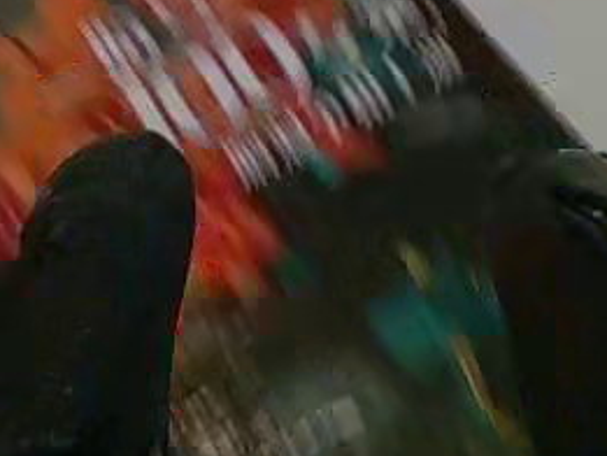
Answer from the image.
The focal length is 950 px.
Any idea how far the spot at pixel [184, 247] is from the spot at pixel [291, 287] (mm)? 130 mm
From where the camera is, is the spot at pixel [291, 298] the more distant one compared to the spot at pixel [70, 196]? yes
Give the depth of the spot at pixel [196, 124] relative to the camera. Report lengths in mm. 239 mm
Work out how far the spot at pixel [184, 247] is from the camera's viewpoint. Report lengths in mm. 94 mm
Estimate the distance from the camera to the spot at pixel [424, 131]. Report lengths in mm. 240 mm
